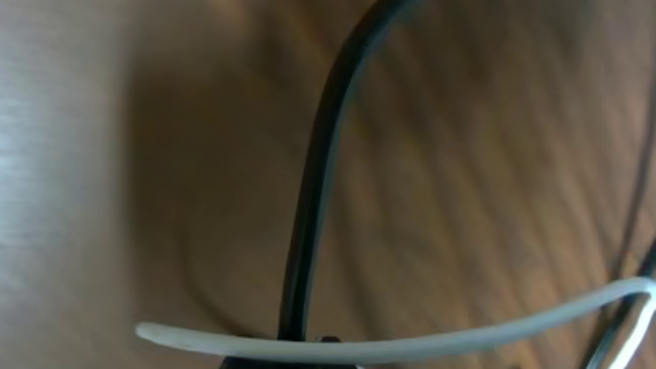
the spot at (x=647, y=368) depth from viewpoint (millimeters) = 216
the spot at (x=456, y=282) camera range (millimeters) = 164
the spot at (x=175, y=4) to the spot at (x=601, y=190) dist (millimeters) = 145
farther item, the spot at (x=601, y=190) vs the spot at (x=175, y=4) = spot at (x=601, y=190)
depth of the spot at (x=46, y=115) (millimeters) = 107
depth offset the spot at (x=501, y=343) relative to the spot at (x=172, y=217) (millimeters) = 53
the spot at (x=456, y=282) / the spot at (x=46, y=115) distance (millimeters) = 123
